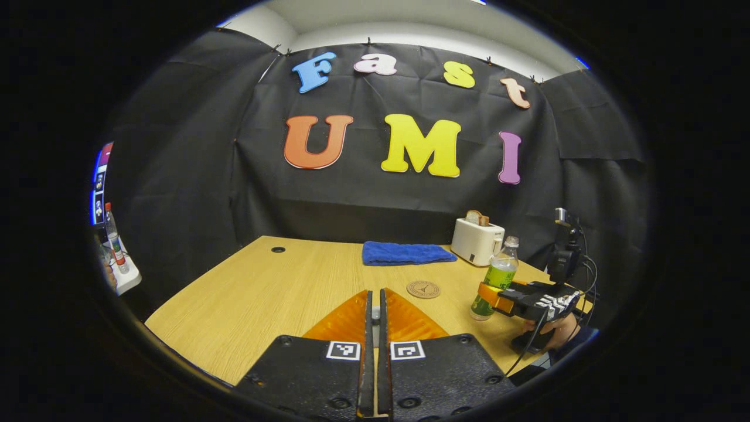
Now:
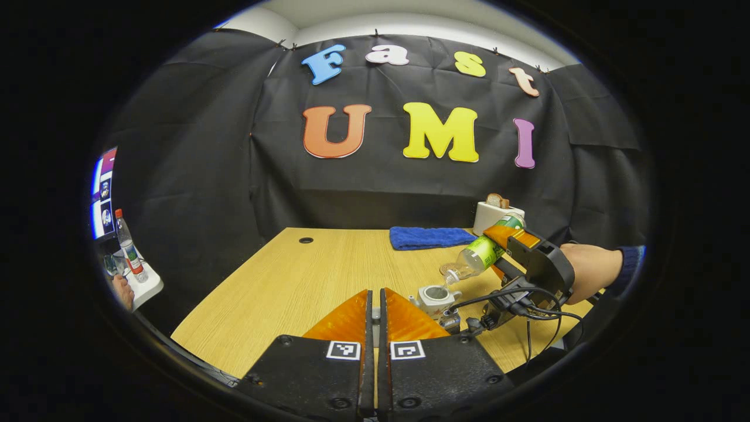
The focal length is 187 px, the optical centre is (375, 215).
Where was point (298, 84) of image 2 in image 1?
[286, 91]
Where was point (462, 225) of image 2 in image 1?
[438, 242]
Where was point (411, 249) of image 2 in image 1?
[380, 265]
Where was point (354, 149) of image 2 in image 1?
[332, 161]
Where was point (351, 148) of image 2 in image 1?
[329, 159]
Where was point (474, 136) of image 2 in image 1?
[457, 150]
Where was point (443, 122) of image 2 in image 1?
[424, 135]
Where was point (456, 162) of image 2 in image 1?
[436, 176]
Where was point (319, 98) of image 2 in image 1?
[304, 106]
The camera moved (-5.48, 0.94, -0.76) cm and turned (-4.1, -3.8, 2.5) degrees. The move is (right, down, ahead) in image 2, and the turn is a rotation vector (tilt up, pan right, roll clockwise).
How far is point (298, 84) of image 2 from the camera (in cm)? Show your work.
Match in image 1: (286, 91)
Lens distortion: too large to triangulate
Estimated depth: about 66.9 cm
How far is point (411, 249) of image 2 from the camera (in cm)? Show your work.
Match in image 1: (380, 265)
Lens distortion: too large to triangulate
Estimated depth: about 61.9 cm
